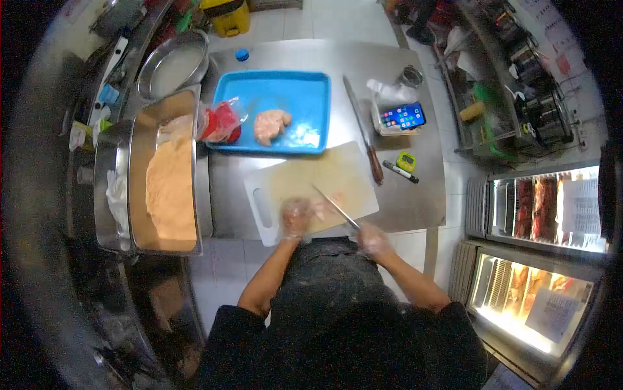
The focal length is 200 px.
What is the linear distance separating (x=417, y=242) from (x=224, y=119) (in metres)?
1.472

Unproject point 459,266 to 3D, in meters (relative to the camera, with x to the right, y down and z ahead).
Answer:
(1.243, 0.609, 1.221)

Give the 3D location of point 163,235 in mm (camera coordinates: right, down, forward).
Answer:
(-525, 153, 573)

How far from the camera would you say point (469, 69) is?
1.124m

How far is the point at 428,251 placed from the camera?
4.378 ft

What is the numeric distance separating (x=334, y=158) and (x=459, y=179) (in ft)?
4.852

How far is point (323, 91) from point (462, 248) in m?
1.583

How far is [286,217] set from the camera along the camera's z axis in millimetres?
556

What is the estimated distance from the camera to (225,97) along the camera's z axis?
1.934 ft

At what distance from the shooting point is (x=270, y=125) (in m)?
0.581

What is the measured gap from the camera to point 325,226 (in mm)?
620

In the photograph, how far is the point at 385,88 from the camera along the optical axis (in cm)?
53.9

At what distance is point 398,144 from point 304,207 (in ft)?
1.332

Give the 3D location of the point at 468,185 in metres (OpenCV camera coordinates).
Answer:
(1.362, -0.059, 1.303)

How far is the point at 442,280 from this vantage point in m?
1.349

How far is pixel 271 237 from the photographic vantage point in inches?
24.19
